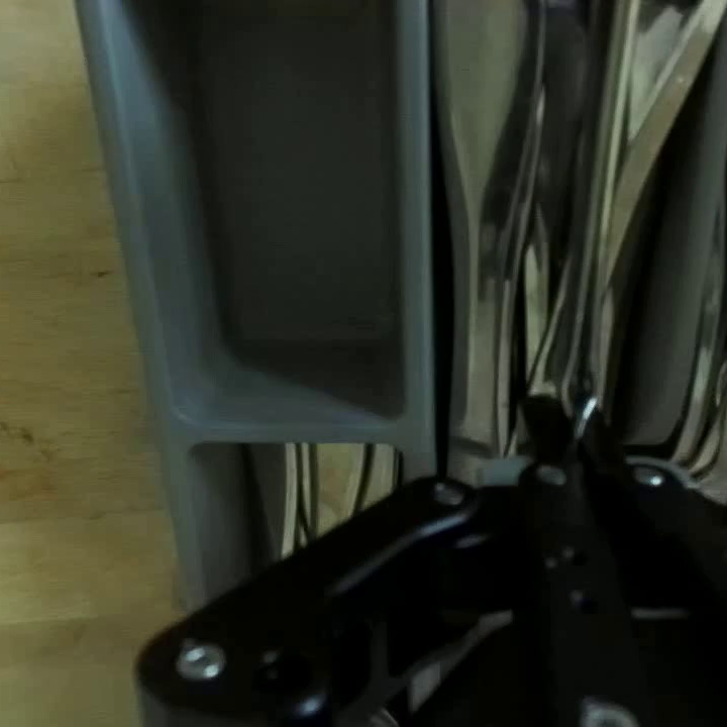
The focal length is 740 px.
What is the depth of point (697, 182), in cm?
16.7
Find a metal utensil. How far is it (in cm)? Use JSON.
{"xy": [586, 262], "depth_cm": 17.8}
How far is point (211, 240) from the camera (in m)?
0.208
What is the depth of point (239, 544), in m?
0.236
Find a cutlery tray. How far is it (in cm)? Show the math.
Location: (418, 253)
Edges: (132, 304), (433, 248)
Size in pixels = √((433 - 132)² + (304 - 248)²) = 306 px
Real size ≈ 7.5 cm
Depth = focal length × real size / size in pixels = 740 × 7.5 / 306 = 18.1 cm
